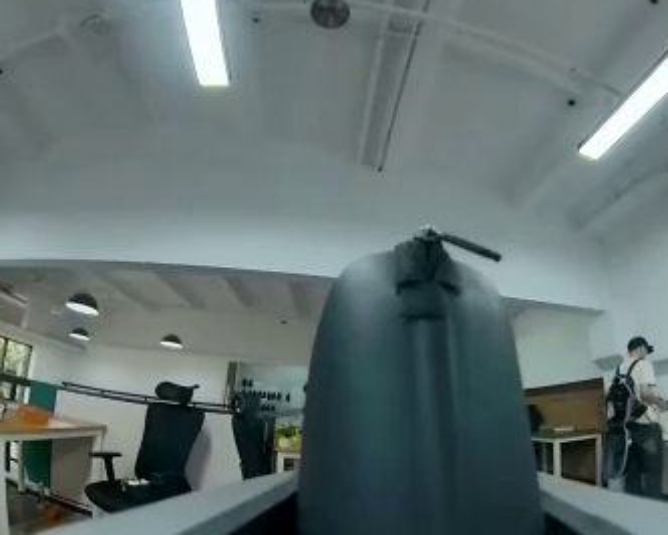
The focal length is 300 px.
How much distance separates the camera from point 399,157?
9.630 ft

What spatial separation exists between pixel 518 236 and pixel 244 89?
3008 mm

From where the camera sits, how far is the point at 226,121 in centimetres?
298.8

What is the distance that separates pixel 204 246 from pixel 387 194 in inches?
68.45

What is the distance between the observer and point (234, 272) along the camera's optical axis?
2.639m

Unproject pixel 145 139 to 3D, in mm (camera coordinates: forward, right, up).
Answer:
(3149, -2065, 1425)

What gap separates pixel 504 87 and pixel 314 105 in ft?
5.293

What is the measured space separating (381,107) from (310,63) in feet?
2.236

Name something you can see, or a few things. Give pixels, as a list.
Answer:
- case (421, 413)

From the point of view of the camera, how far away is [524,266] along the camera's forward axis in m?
2.700

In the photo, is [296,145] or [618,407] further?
[296,145]

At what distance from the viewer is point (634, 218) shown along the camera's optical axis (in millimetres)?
2399

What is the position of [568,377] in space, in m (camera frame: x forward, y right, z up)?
(3.078, 3.088, -1.386)

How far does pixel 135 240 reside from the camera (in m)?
2.680

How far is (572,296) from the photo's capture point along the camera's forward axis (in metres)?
2.575

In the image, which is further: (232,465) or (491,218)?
(491,218)

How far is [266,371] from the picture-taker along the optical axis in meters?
5.367

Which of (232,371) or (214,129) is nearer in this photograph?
(214,129)
